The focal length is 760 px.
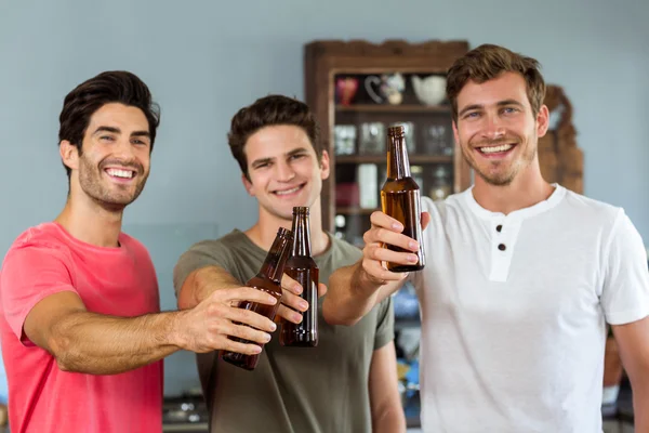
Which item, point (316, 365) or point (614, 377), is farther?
point (614, 377)

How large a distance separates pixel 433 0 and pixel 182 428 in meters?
2.15

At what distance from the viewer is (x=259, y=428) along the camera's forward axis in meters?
1.58

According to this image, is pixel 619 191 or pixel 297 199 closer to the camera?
pixel 297 199

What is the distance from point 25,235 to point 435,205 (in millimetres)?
848

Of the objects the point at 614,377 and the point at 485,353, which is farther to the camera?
the point at 614,377

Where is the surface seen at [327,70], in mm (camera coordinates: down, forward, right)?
(-620, 3260, 12)

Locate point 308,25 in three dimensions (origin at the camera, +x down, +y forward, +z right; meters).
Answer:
(-0.85, 3.39, -0.07)

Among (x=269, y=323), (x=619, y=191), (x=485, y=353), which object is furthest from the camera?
(x=619, y=191)

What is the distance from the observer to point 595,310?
150cm

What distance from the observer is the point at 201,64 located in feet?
10.9

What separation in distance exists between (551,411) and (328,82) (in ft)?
6.74

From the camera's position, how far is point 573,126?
3.57 metres

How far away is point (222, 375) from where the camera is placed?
1.63 metres

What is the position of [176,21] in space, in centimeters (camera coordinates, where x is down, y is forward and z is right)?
(-84, 329, -64)

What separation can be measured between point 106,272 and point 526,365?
87 centimetres

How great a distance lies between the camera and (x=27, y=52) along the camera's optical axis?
10.4 feet

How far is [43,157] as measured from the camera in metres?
3.17

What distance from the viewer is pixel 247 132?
69.0 inches

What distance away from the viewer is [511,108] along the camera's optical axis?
1.59 metres

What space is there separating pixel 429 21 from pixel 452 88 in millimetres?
1957

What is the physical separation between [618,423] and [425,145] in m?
1.37

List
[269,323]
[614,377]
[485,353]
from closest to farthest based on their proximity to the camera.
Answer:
[269,323] → [485,353] → [614,377]
